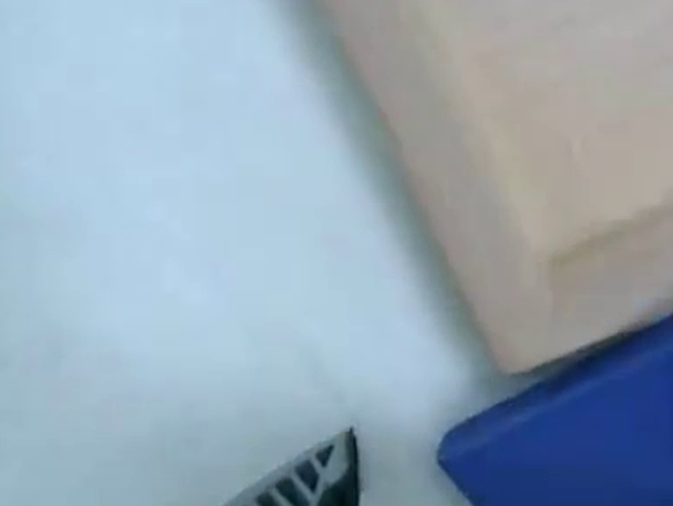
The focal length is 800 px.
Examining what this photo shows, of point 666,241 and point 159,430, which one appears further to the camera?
point 159,430

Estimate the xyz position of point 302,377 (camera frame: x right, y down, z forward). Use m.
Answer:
(-0.005, 0.018, 0.117)

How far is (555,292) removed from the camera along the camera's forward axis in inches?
3.93

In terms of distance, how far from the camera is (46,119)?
0.370 ft

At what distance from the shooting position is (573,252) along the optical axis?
10.3 centimetres

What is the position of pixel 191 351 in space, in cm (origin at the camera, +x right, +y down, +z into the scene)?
(-2.1, 1.4, 11.8)

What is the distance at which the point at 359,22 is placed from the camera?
10.4cm

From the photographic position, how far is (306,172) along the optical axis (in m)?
0.109

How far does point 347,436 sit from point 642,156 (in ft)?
0.185

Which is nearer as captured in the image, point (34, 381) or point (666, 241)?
point (666, 241)

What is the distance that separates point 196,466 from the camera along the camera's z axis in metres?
0.123

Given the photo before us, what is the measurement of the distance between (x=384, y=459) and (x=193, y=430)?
29 millimetres

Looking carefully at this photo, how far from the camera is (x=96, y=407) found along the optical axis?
0.402ft

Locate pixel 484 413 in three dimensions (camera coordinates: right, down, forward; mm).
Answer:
(21, 23, 112)

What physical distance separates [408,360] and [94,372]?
4.7 centimetres

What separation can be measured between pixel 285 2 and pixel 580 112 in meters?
0.040

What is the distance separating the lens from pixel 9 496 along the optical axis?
129 millimetres

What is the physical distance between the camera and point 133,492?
126mm

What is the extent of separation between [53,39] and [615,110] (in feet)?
0.240
